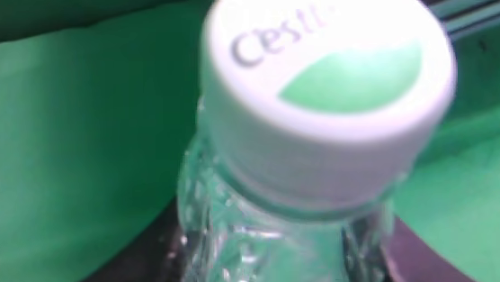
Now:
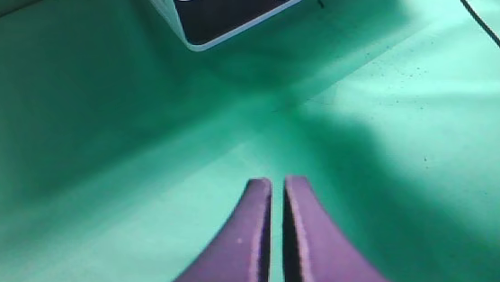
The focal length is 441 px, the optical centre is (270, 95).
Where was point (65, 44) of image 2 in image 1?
[179, 54]
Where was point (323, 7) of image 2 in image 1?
[485, 50]
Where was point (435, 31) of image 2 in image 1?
out of view
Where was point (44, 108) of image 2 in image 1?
[145, 118]
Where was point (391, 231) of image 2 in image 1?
out of view
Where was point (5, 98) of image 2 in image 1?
[109, 101]
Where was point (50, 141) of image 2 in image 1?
[144, 155]
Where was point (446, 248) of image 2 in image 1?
out of view
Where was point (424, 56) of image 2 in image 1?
out of view
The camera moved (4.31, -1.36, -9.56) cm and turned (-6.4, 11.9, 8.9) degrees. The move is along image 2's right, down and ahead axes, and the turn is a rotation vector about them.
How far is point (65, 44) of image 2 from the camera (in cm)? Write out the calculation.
In image 1: (179, 54)
Lens distortion: small
With the camera's turn undone = (179, 54) rotated by (6.4, -11.9, -8.9) degrees = (66, 22)
Shift in y = 22 - 44 = -22 px
Pixels from centre = 22 - 95 = -73 px
Depth = (focal length * move down - pixels from centre * move ahead) / shift = (441 * (-1.36) - (-73) * (-9.56)) / (-22) = (-599.76 - 697.88) / (-22) = -1297.64 / (-22) = 59.0 cm
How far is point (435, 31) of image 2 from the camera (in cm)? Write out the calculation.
In image 1: out of view, so can't triangulate
Depth by eye ≈ 60.0 cm
